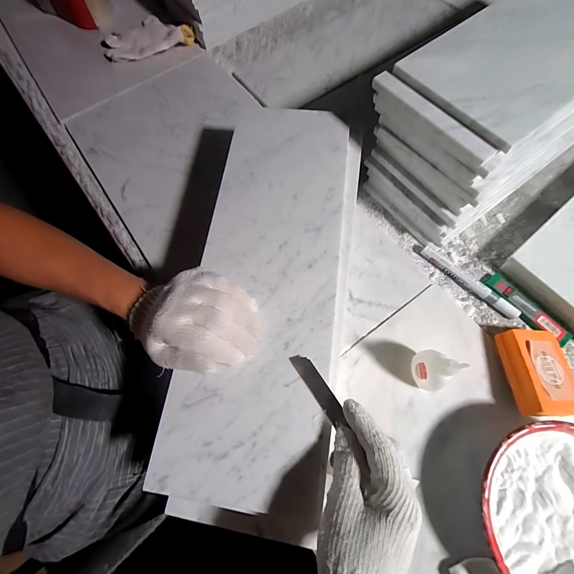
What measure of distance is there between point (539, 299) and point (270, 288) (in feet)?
1.224

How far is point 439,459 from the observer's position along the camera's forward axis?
12.77 inches

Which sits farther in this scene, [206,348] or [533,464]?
[533,464]

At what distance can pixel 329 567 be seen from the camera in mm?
187

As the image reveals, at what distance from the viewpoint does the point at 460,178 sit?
1.017ft

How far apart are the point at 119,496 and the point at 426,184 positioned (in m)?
0.555

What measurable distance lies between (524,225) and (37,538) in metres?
0.743

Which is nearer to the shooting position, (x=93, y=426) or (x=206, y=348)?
(x=206, y=348)

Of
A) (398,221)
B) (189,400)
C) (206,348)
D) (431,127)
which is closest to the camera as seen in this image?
(206,348)

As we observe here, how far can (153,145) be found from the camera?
502 mm

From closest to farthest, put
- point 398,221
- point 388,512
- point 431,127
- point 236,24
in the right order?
point 388,512
point 431,127
point 398,221
point 236,24

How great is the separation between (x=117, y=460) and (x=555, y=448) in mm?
492

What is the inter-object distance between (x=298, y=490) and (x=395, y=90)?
413 millimetres

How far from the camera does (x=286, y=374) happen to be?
0.274 meters

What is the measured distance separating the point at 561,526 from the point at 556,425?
0.089 metres

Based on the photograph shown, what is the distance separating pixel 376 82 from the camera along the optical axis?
0.313 metres

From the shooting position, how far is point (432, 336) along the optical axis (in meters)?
0.367

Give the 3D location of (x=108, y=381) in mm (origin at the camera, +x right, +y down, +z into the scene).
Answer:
(-226, 120, 360)

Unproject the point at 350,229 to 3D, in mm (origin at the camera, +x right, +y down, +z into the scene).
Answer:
(76, -69, 339)

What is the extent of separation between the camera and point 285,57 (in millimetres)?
562

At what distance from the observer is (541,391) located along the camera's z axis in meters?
0.309

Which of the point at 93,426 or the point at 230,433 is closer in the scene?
the point at 230,433

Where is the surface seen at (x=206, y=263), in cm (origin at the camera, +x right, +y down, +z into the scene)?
(-8.8, -2.6, 31.2)
